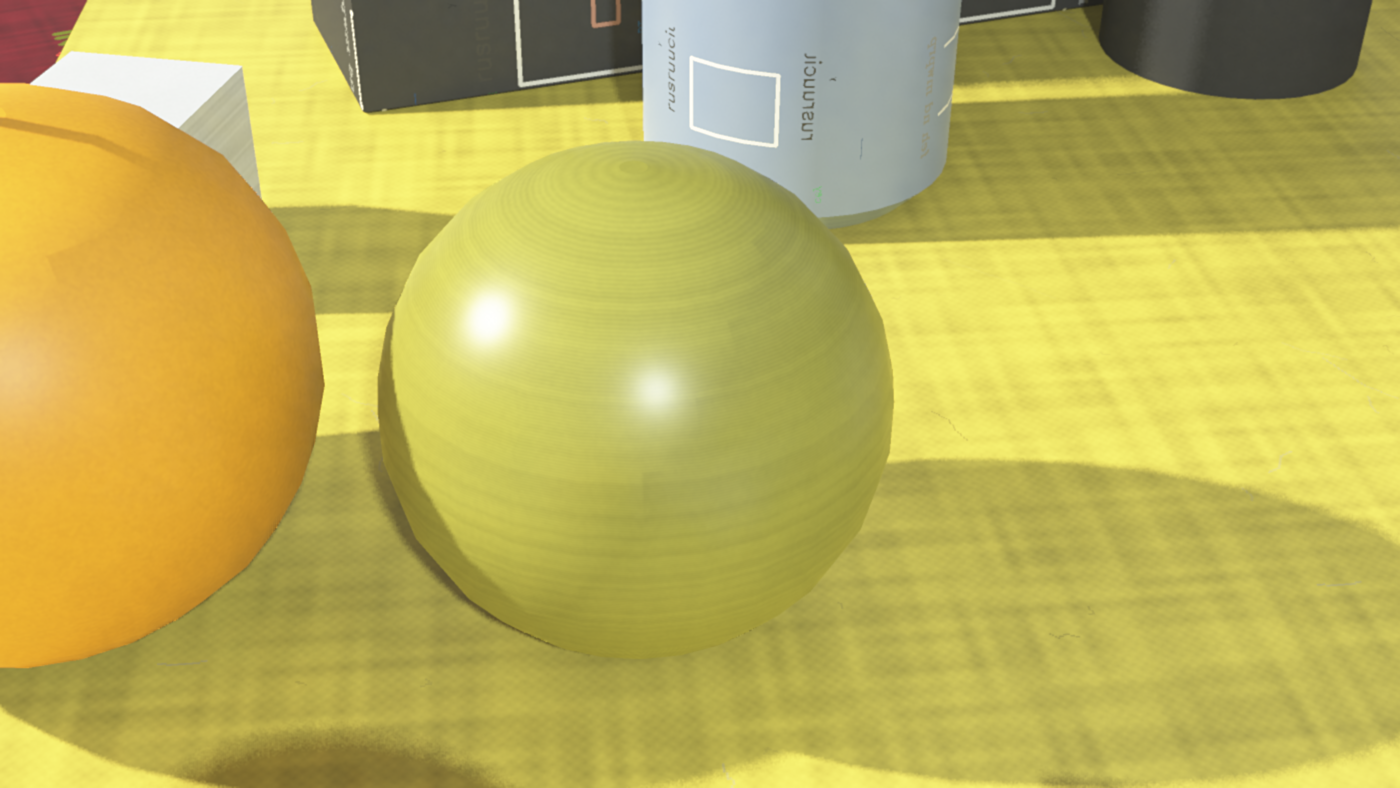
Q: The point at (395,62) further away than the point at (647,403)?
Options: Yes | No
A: Yes
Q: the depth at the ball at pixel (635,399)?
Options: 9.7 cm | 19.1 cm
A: 19.1 cm
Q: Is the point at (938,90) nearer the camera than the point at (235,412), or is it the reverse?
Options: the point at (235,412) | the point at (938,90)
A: the point at (235,412)
